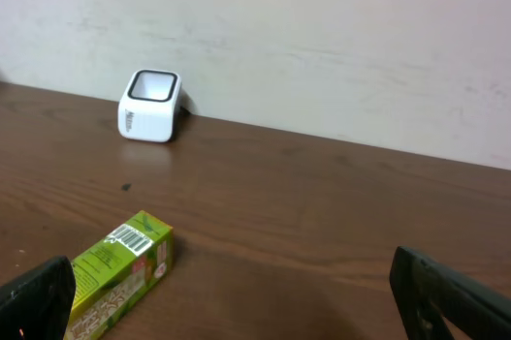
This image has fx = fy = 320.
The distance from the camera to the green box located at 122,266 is 22.1 centimetres.
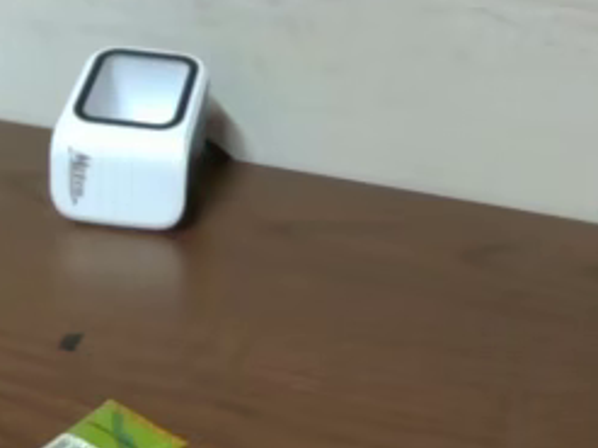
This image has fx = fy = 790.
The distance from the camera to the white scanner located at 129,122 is 48.6 centimetres.
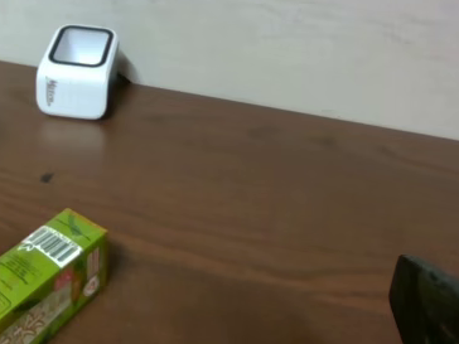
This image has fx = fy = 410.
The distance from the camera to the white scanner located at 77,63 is 48.6 centimetres.
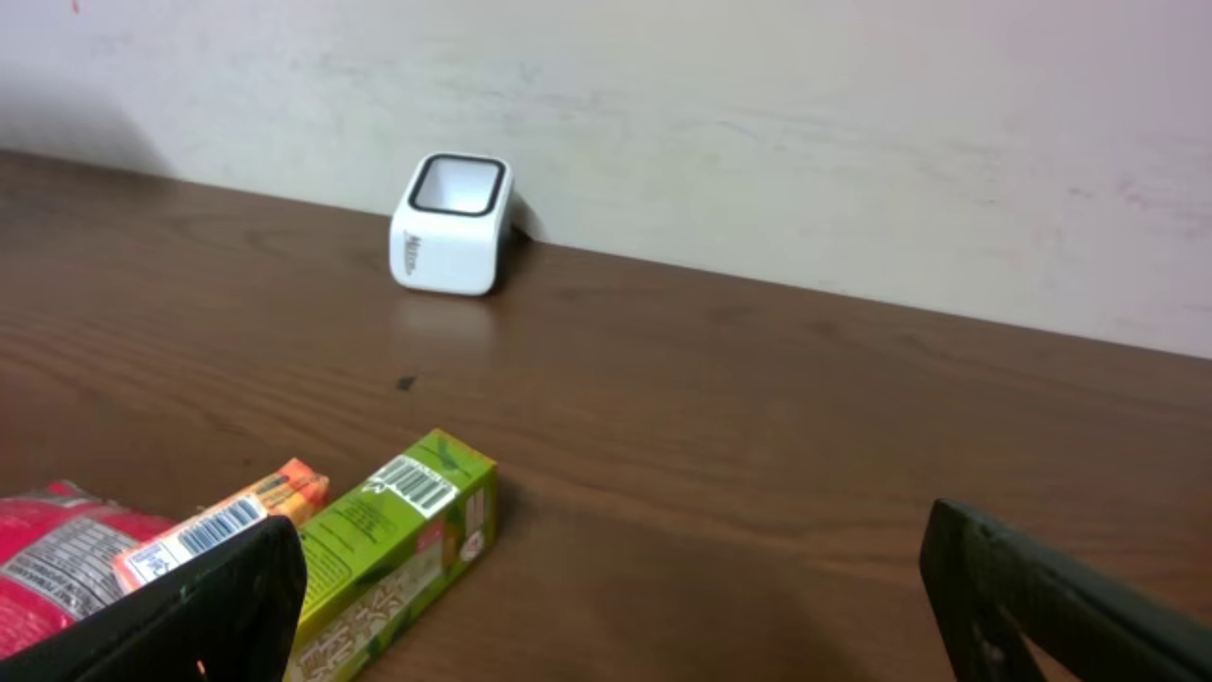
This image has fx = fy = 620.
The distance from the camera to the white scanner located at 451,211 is 48.6 centimetres.
